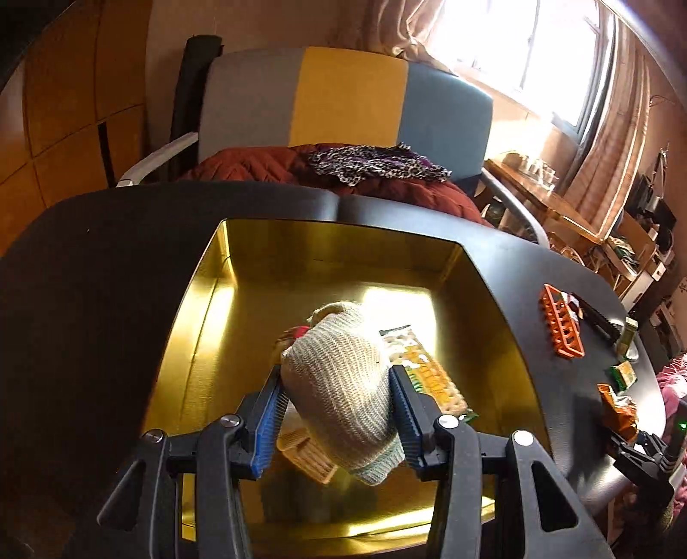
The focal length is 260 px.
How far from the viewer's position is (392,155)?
0.673m

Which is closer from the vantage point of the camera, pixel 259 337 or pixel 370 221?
pixel 259 337

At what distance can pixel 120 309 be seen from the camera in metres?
0.224

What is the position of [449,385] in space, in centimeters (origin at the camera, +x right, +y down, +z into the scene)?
(8.5, 6.5, 18.2)

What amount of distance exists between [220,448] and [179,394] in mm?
131

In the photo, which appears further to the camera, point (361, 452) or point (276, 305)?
point (276, 305)

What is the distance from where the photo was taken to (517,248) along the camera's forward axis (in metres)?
0.448

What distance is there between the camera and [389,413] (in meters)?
0.100

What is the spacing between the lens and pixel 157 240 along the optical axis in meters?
0.307

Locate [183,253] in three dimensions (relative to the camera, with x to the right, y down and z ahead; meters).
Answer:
(-0.198, -0.060, 0.295)

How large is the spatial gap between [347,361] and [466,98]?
3.632ft

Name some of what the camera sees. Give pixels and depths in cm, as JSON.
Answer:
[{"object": "cracker pack", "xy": [434, 378], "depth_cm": 18.5}, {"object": "gold-lined box", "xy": [206, 309], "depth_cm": 22.7}, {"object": "chair", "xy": [344, 99], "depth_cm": 72.9}, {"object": "beige knitted cloth", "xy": [338, 382], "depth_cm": 9.8}]

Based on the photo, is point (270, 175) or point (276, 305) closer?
point (276, 305)

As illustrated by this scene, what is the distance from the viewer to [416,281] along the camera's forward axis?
30.9 cm

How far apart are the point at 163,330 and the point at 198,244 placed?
139mm

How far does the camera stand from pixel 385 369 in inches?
4.37

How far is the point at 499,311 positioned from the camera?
0.219 m

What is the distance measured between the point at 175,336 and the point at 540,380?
373mm
